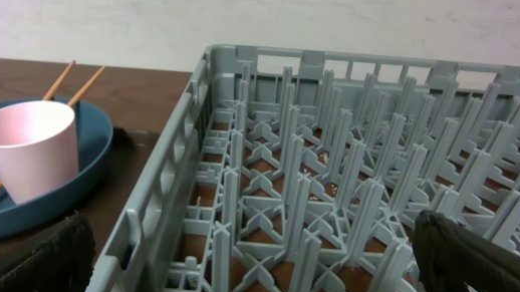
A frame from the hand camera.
To bring the pale pink cup and the gripper together by moving only the gripper, which way should it go in the camera view: left or right?
left
If I crop the image to keep only what lies right of the gripper, will the pale pink cup still be in the crop?
no
Which way should a virtual pan shift the view, left or right, so that the dark blue plate near [6, 218] drifts toward the edge?
right
